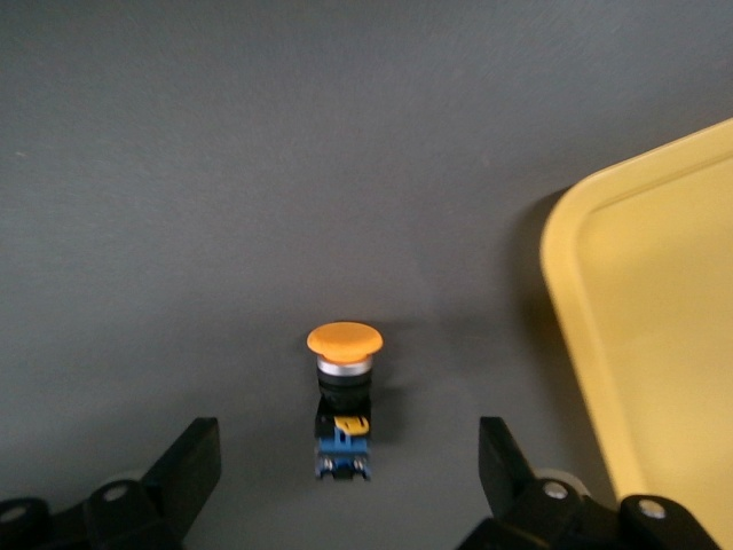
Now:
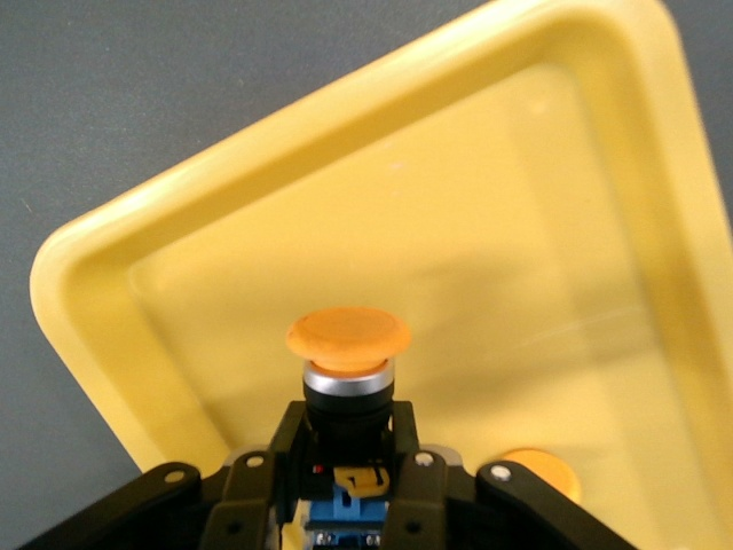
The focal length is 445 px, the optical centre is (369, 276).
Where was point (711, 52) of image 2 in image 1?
out of view
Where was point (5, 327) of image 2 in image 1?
[423, 276]
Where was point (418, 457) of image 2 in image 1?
on the gripper
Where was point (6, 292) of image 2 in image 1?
[436, 242]
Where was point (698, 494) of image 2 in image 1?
out of view
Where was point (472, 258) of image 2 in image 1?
out of view
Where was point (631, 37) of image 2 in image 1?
out of view
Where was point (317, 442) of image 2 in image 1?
moved
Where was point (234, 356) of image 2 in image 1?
[642, 307]
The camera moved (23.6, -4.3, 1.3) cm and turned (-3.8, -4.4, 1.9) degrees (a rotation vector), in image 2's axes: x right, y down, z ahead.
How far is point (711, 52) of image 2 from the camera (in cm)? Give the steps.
Match in image 1: out of view, so can't triangulate
Estimated depth ≈ 17.0 cm
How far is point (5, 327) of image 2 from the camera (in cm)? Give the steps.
Match in image 1: (423, 276)
Lens distortion: small
With the camera's turn undone = (423, 276) rotated by (3.8, 4.4, -1.9) degrees = (458, 244)
Shift in x = 458 - 5 = 453 px
Pixels from centre = 458 - 369 = 89 px
Depth = (focal length × move right - pixels from centre × move ahead) / shift = (445 × 23.6 - 89 × 1.3) / 453 = (10502 - 115.7) / 453 = 10386.3 / 453 = 22.9 cm
